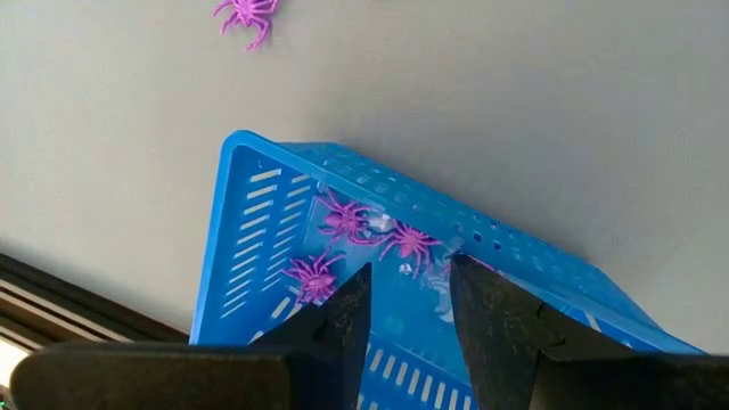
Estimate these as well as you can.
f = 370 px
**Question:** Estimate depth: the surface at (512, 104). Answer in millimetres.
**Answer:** 140 mm

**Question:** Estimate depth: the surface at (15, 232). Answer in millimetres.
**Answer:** 281 mm

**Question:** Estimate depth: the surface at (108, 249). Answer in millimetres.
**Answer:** 250 mm

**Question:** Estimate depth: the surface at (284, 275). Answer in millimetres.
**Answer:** 197 mm

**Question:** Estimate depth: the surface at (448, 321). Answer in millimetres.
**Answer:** 185 mm

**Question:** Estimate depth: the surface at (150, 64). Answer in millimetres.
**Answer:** 183 mm

